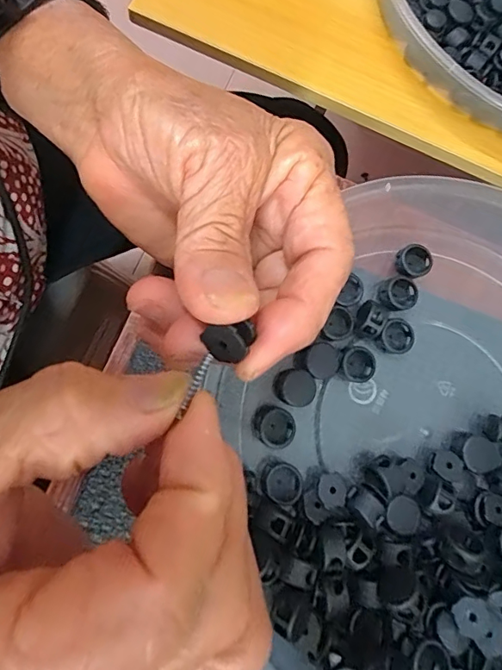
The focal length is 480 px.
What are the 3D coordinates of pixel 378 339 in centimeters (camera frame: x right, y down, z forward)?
(6.4, -0.1, 24.8)

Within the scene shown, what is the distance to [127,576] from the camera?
98mm

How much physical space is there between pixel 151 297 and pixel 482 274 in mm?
201

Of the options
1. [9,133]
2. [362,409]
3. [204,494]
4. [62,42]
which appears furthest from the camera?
[9,133]

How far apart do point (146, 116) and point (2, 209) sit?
19.1 centimetres

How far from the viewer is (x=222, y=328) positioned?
130 mm

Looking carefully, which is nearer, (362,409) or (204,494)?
(204,494)

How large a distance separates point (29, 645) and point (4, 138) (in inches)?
11.94

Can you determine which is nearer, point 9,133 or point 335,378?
point 335,378

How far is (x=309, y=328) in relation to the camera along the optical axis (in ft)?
0.45

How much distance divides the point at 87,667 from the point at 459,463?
0.643 ft

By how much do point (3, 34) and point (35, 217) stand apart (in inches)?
5.94

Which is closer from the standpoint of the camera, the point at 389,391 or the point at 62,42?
the point at 62,42

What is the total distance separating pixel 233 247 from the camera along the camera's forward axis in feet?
0.45

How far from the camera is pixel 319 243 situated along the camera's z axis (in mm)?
142

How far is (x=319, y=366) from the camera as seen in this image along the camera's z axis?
0.777 feet

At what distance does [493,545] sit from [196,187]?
0.677 feet

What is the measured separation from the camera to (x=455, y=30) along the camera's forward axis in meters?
0.27

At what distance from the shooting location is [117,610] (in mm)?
95

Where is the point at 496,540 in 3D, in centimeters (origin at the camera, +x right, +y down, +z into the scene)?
(10.8, 8.5, 23.7)

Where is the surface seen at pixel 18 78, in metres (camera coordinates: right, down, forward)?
(-0.098, -0.109, 0.181)

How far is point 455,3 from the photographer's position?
272 millimetres

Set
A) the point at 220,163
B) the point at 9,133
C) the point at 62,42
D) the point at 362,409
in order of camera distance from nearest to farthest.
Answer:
the point at 220,163
the point at 62,42
the point at 362,409
the point at 9,133
